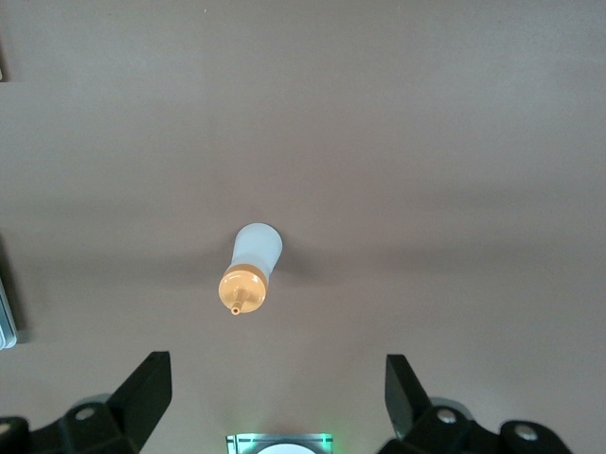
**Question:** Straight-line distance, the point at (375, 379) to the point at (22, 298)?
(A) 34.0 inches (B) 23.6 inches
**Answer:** B

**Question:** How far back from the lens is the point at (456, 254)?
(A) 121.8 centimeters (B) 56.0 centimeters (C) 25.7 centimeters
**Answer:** B

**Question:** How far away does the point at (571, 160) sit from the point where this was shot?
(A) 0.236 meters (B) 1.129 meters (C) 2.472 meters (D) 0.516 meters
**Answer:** D

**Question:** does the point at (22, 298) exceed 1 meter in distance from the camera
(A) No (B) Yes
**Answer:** A

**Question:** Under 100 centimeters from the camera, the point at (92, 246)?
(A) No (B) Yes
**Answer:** B

